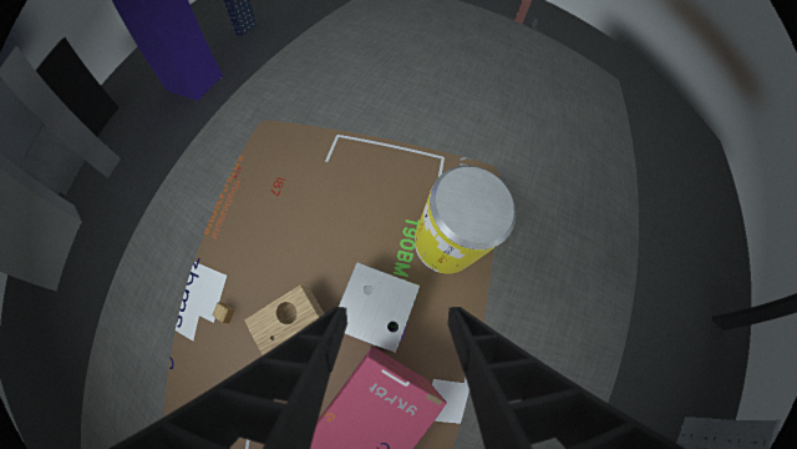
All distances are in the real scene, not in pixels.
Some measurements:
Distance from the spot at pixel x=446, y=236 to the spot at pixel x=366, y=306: 9.7 centimeters
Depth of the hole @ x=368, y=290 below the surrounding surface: 0.4 centimeters
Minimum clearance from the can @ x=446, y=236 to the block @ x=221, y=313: 22.3 centimeters
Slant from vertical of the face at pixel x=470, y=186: 90 degrees
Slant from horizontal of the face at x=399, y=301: 0 degrees
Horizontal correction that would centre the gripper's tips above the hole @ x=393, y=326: 0.8 centimeters
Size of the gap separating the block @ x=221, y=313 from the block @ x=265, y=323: 3.5 centimeters
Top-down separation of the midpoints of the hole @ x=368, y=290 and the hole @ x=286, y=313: 8.3 centimeters
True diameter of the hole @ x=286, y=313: 2.2 centimeters
